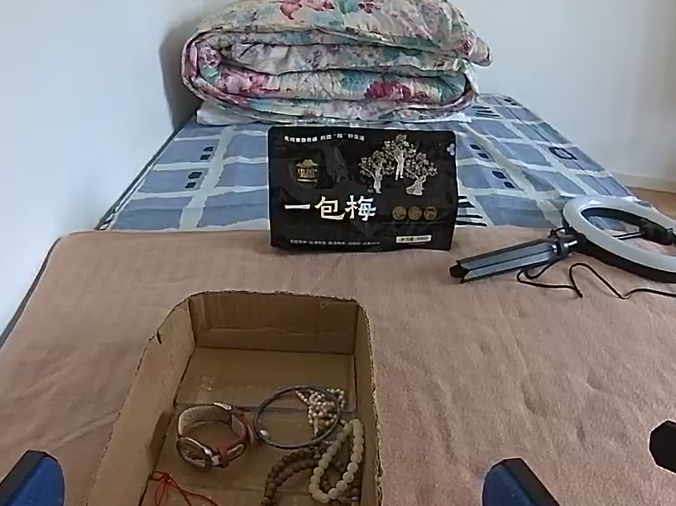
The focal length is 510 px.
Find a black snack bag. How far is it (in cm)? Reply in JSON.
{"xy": [362, 190], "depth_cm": 60.1}
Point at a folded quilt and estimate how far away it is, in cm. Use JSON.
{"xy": [333, 54], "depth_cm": 108.7}
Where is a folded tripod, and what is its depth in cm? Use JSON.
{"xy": [515, 259], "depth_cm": 57.3}
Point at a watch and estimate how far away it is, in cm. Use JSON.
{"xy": [213, 436], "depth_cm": 40.3}
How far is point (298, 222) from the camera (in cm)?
60.9
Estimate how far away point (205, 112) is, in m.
1.173
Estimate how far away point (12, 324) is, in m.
0.552
